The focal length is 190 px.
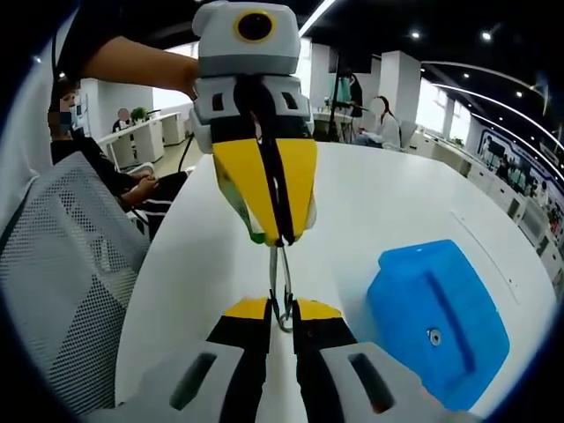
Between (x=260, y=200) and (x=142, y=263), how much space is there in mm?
210

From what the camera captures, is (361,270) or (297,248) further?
(297,248)

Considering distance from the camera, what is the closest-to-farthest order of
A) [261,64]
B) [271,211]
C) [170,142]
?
[271,211] → [261,64] → [170,142]

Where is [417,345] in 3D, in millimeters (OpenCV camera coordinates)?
(92, 89, 79)

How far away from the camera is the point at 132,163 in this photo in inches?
98.25

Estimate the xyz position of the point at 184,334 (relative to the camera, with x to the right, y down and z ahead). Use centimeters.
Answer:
(-8.4, 10.1, 11.8)

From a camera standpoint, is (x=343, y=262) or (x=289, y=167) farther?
(x=343, y=262)

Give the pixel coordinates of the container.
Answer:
[458, 371]

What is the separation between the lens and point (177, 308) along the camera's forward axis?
0.446 ft

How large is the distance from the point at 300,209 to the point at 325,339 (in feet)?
0.20

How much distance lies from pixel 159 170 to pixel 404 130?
3271mm

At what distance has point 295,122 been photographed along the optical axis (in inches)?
3.94

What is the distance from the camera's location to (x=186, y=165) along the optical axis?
7.580 ft

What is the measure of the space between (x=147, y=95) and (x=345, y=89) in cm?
443.1

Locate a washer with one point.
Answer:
[433, 337]

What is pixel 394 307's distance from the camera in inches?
4.51

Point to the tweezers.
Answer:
(279, 282)

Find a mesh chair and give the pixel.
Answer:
(80, 291)

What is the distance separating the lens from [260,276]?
0.583ft

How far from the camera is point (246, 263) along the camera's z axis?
0.624 feet

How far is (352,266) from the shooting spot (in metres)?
0.19
